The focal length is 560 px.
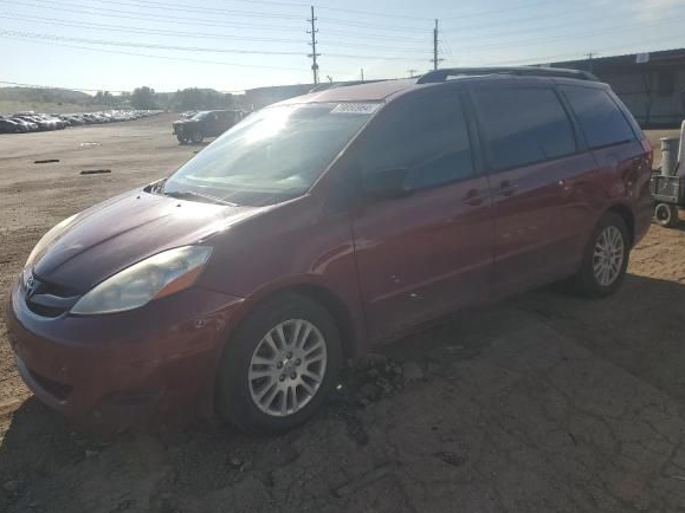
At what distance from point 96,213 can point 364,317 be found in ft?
6.19

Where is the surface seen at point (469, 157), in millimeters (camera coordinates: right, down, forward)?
(814, -637, 3616)

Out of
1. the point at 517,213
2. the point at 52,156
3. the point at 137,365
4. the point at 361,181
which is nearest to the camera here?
the point at 137,365

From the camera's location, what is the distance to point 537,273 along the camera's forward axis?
4151 mm

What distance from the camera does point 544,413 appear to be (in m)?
3.07

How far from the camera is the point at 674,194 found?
6998 millimetres

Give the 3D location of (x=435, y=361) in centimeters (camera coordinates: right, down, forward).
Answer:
(61, 69, 368)

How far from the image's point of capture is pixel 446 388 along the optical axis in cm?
334

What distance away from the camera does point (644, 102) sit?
30025mm

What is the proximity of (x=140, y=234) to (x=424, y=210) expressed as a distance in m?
1.60

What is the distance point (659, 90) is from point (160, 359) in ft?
109

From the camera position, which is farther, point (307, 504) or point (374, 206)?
point (374, 206)

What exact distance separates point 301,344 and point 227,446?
0.63 metres

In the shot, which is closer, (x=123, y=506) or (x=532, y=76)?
(x=123, y=506)

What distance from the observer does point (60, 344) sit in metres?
2.44

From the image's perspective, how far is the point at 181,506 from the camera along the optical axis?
241 cm

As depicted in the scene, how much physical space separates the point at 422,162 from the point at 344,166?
583 mm

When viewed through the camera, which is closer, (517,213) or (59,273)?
(59,273)

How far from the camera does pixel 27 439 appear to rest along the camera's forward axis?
2.92 m

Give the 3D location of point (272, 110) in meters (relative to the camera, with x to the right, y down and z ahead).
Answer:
(-0.52, -1.09, 4.14)

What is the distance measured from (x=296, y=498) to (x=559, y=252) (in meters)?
2.81

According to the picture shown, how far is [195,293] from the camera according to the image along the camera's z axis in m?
2.50

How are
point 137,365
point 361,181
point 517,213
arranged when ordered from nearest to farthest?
point 137,365
point 361,181
point 517,213
